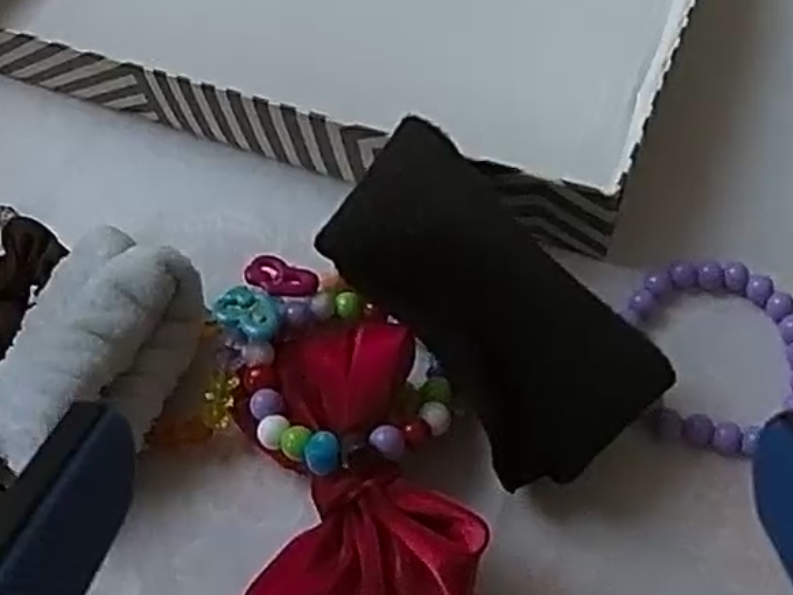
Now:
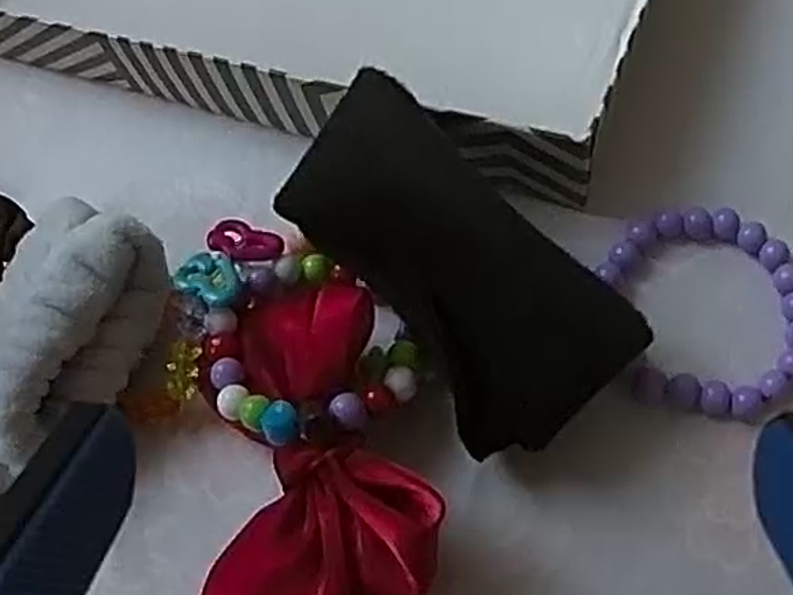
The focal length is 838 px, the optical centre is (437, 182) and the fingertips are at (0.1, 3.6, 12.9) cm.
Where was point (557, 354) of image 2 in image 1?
[590, 391]
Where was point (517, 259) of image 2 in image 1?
[554, 302]
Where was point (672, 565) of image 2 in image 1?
[692, 594]
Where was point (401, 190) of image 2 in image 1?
[445, 233]
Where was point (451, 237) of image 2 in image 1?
[493, 279]
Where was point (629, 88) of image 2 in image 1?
[652, 144]
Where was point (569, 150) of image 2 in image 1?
[597, 202]
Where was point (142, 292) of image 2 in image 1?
[179, 322]
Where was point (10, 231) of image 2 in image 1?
[43, 256]
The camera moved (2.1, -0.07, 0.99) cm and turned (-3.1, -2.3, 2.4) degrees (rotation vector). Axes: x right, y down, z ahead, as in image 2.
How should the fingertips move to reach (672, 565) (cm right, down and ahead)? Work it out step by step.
In image 1: (692, 594)
Lens distortion: too large to triangulate
Estimated depth ≈ 19.7 cm
Right of the camera ≈ 6.1 cm
Down from the camera ≈ 10.0 cm
Offset = (right, down, depth) - fingertips = (6.1, 10.0, 19.7) - (0.1, 3.6, 12.9) = (6.0, 6.4, 6.8) cm
Would the fingertips close on that exact spot? no
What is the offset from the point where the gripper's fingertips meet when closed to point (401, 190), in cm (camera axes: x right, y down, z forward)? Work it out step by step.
In image 1: (445, 233)
Lens distortion: small
With the camera's turn undone = (445, 233) rotated by (3.1, 2.3, -2.4) degrees = (480, 187)
Parallax in x = 480 - 401 = 79 px
Pixels from centre = 480 - 437 = 43 px
Depth = (focal length · move right - pixels from centre · move ahead) / parallax = (838 · 2.1 - 43 · 0.99) / 79 = (1759.8 - 42.57) / 79 = 1717.23 / 79 = 21.7 cm
Right of the camera = (x - centre x) · depth / focal length = (401 - 437) · 21.7 / 838 = -0.9 cm
Down from the camera = (y - centre y) · depth / focal length = (190 - 182) · 21.7 / 838 = 0.2 cm
Offset = (right, down, depth) - fingertips = (-0.9, 0.2, 21.7) - (0.1, 3.6, 12.9) = (-1.0, -3.4, 8.8) cm
Would the fingertips close on that exact spot? no
